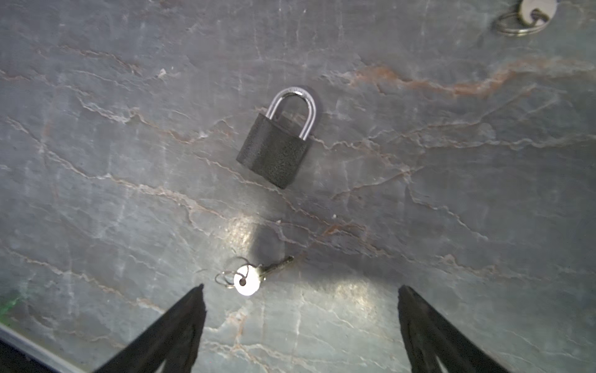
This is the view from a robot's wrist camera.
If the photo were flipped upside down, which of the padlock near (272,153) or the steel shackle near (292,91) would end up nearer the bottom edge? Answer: the steel shackle
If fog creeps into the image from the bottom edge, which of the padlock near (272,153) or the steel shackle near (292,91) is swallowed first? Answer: the padlock
